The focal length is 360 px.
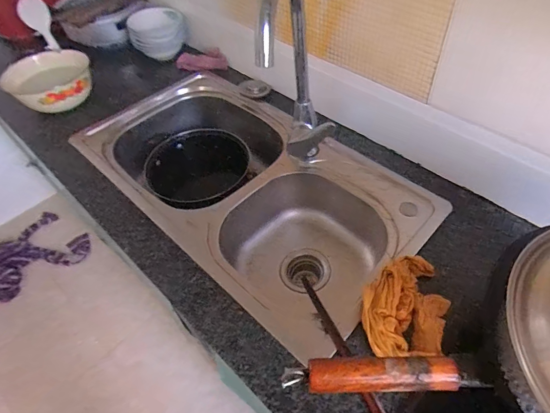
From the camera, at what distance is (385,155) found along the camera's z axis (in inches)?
30.76

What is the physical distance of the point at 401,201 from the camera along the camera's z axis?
689mm

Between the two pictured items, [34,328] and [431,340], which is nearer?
[431,340]

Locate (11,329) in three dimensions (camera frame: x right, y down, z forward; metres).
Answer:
(-0.955, 0.448, 1.390)

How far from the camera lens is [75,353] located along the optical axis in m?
1.35

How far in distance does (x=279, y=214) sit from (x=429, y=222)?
1.058ft

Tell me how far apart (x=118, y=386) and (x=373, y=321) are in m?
1.11

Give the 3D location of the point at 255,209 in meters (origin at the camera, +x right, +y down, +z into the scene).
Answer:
(-0.040, 0.007, 0.780)

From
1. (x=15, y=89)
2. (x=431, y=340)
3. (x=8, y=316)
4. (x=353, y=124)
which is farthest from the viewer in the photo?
(x=8, y=316)

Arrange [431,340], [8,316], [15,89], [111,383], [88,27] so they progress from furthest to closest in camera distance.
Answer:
1. [8,316]
2. [111,383]
3. [88,27]
4. [15,89]
5. [431,340]

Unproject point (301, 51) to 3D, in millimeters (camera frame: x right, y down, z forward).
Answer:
(47, -264, 611)

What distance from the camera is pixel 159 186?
95.8 centimetres

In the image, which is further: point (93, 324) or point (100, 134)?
point (93, 324)

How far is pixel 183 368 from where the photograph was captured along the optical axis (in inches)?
50.86

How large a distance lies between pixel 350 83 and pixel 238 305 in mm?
516

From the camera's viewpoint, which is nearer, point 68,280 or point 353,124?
point 353,124

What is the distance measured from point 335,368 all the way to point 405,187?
1.506 ft

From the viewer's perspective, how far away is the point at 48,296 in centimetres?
147.4

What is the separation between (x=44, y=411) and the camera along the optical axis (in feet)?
4.01

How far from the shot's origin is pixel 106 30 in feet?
3.42

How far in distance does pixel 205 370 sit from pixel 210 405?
116 mm

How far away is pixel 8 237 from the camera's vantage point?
1560 mm

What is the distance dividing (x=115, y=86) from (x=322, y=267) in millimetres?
919
